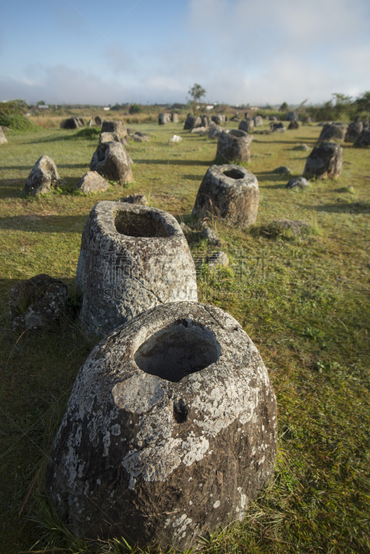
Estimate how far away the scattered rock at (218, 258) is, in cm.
526.6
